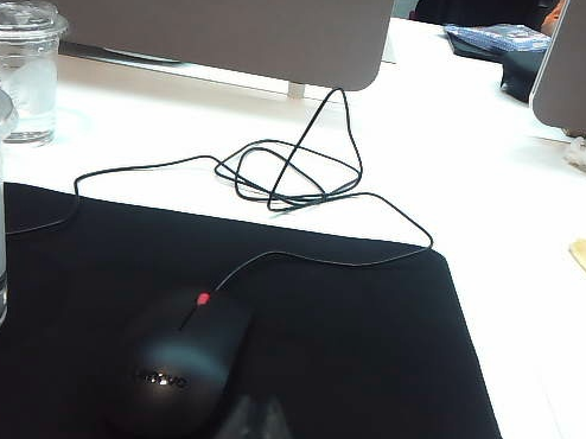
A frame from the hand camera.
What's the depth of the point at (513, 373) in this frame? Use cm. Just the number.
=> 32.7
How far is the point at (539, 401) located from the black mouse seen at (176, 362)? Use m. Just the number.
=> 0.207
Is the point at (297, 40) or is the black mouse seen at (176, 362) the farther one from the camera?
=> point at (297, 40)
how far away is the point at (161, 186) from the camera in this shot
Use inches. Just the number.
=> 18.3
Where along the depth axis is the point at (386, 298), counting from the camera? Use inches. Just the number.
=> 14.5
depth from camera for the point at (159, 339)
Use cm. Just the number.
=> 27.1
